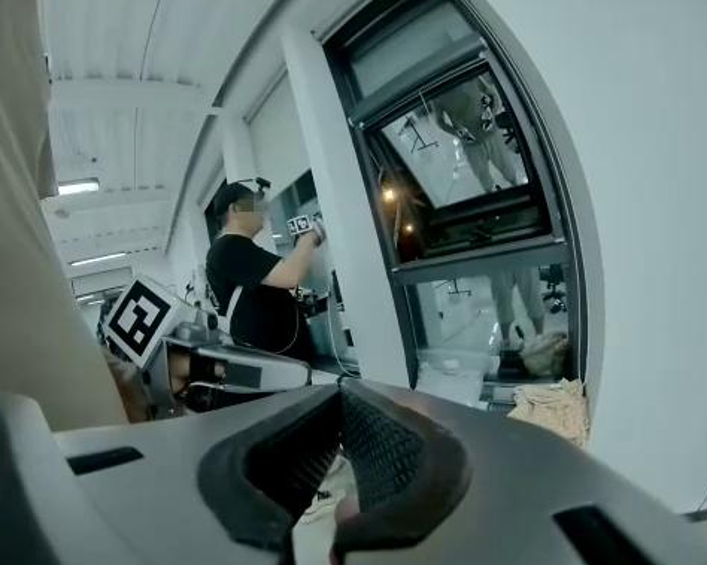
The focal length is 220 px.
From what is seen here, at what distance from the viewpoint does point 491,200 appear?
1211 millimetres

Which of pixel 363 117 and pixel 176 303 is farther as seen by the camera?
pixel 363 117

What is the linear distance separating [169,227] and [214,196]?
202.8 centimetres

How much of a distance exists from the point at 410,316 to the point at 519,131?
0.997 metres

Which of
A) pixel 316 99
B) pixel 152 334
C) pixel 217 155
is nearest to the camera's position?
pixel 152 334

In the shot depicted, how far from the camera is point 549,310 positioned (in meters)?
0.903

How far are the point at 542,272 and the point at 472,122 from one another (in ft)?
2.709

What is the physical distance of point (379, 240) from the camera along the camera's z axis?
3.398 feet

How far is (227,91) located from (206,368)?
213.1 cm

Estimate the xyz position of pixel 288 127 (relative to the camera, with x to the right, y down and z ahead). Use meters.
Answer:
(-0.405, -0.987, 1.212)

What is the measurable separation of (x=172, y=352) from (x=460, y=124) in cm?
141.5

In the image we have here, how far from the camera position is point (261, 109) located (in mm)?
1359

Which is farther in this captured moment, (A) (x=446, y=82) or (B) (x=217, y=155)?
(B) (x=217, y=155)

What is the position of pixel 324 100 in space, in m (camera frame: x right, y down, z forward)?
(-0.131, -0.872, 0.884)

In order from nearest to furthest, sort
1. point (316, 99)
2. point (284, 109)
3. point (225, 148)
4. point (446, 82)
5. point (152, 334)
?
1. point (152, 334)
2. point (446, 82)
3. point (316, 99)
4. point (284, 109)
5. point (225, 148)

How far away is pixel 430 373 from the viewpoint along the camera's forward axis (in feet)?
3.528

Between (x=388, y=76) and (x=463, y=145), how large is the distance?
23.97 inches

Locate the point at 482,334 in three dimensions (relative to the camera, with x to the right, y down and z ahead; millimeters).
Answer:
(707, 290, 1137)

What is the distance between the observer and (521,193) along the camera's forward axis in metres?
1.103

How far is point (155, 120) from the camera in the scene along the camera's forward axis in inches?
51.78

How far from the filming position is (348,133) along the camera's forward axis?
0.983 m

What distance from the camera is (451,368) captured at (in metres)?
1.040

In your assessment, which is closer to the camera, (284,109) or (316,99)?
(316,99)
